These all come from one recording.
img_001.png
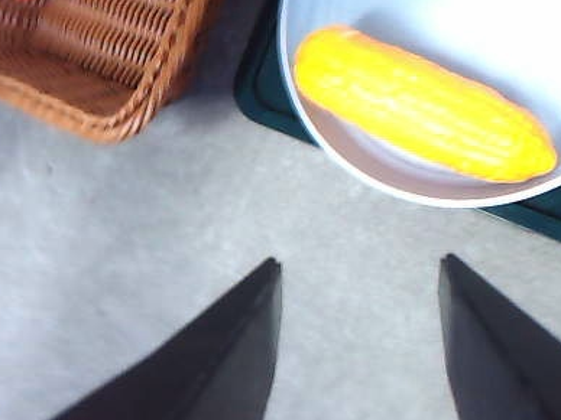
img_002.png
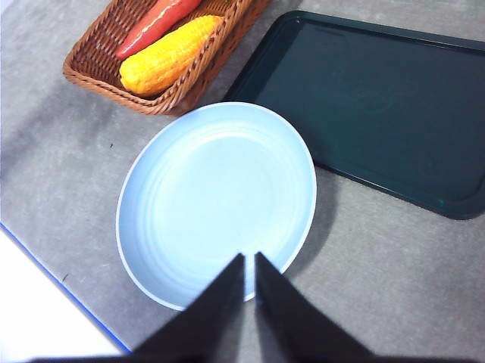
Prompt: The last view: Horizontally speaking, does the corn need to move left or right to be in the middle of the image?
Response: right

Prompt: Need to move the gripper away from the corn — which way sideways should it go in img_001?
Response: left

